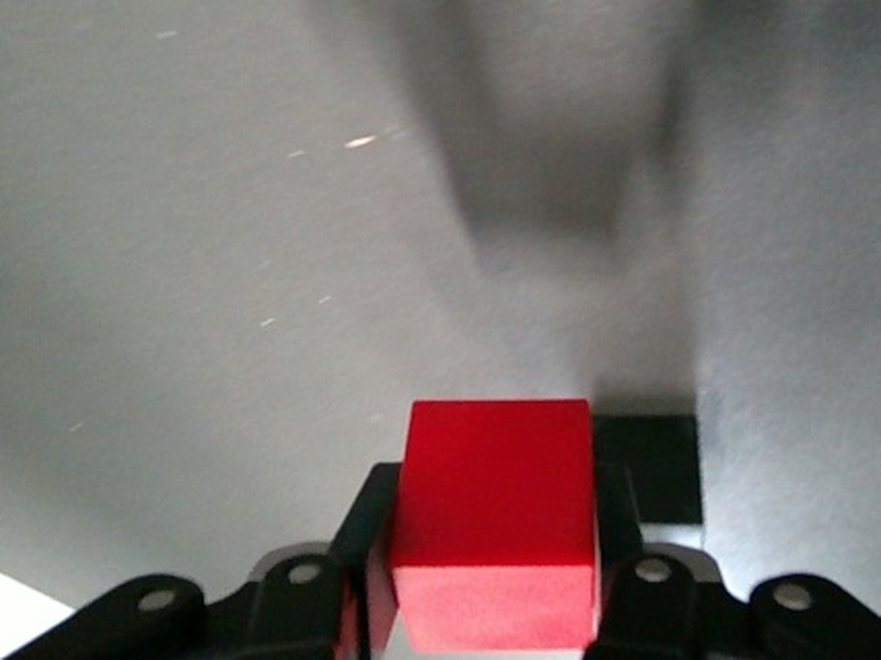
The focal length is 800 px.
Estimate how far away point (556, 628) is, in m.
0.142
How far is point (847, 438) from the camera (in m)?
0.240
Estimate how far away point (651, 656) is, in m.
0.091
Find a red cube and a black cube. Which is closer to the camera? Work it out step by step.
Red cube: pixel (495, 523), depth ≈ 13.5 cm
Black cube: pixel (653, 459), depth ≈ 23.0 cm
Depths: 13.5 < 23.0
Closer to the camera: red cube
